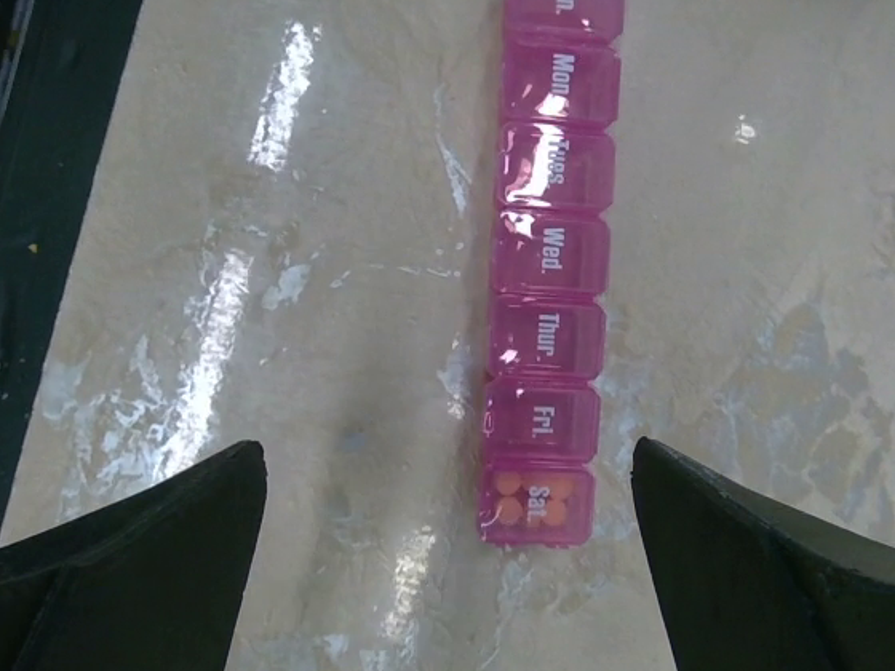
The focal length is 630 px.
1. Is the pink pill organiser @ (560, 58) leftward or rightward of the gripper? Tell me briefly.
Looks like right.
2. What's the forward offset of the pink pill organiser @ (560, 58) from the fingertips along the tool axis? Tell me briefly.
Looks like 13.2 centimeters.
